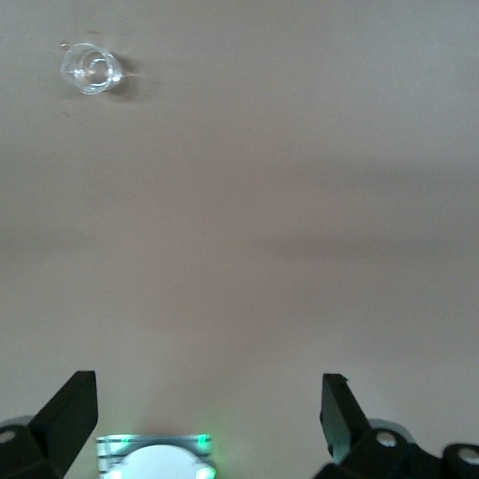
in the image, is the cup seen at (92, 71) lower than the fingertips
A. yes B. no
B
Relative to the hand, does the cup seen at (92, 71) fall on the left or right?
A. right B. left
B
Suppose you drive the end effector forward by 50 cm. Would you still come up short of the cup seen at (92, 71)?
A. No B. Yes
A
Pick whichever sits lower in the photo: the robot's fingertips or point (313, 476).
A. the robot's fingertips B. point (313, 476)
B
